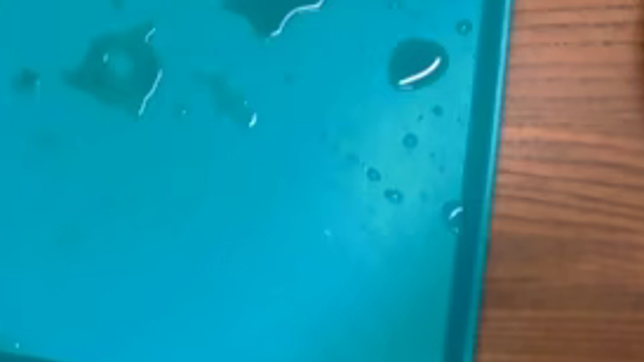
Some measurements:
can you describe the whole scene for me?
a turquoise tray with a raised edge fills most of the view, and it has drops and small puddles of clear liquid on it. brown wood with visible grain shows along the right side. light is reflecting off the wet patches.
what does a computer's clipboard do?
it temporarily holds things you've copied or cut so you can paste them somewhere else.
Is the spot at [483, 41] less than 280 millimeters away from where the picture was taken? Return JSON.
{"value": false}
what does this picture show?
it shows a close-up of a wet turquoise tray on a wooden surface.
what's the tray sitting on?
the tray is on a brown wooden surface.
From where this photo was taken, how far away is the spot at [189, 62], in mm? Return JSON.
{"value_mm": 414}
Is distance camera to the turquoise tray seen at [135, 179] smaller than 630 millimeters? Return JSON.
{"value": true}
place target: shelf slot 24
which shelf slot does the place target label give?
the label gives shelf slot 24.
